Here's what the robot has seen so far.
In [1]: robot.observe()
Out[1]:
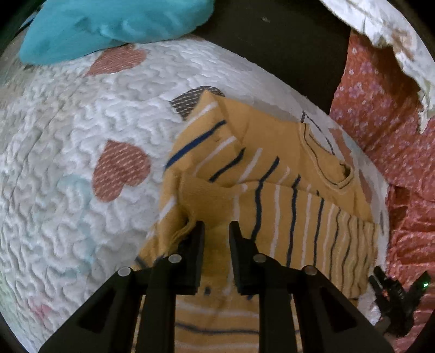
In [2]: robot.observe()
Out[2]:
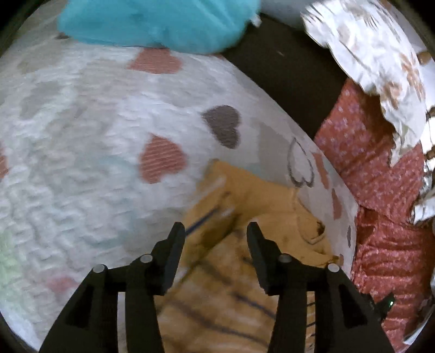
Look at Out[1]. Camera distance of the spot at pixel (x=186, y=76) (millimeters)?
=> around 197 millimetres
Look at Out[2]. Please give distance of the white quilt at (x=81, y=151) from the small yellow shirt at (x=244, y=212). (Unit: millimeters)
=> around 206 millimetres
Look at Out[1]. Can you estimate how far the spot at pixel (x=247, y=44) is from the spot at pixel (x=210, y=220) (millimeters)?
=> around 354 millimetres
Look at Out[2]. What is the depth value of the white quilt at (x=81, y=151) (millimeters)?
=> around 139 millimetres
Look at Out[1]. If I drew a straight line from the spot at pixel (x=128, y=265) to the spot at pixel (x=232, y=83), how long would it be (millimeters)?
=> around 265 millimetres
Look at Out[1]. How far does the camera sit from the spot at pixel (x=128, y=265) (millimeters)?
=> around 114 millimetres
